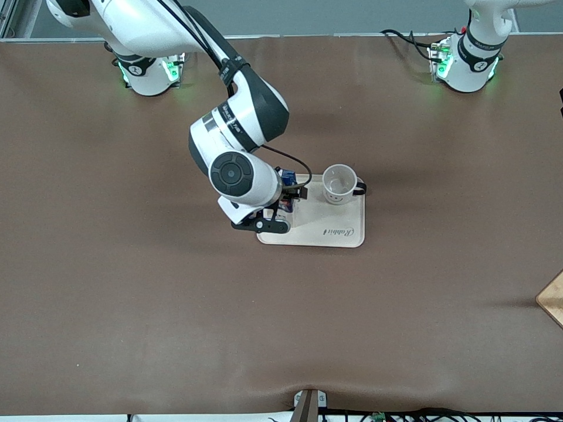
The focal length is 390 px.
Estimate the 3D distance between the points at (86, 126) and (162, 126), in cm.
24.6
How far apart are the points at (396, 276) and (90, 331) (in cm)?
83.1
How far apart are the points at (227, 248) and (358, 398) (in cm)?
52.3
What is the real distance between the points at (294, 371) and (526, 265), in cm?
69.0
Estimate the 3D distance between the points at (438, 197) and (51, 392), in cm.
115.8
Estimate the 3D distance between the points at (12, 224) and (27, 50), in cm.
65.5
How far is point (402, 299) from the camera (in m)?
1.03
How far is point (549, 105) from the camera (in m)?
1.25
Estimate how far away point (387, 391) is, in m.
0.95
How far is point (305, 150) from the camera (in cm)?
120.1
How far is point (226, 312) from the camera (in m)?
1.04
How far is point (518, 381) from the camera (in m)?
0.96
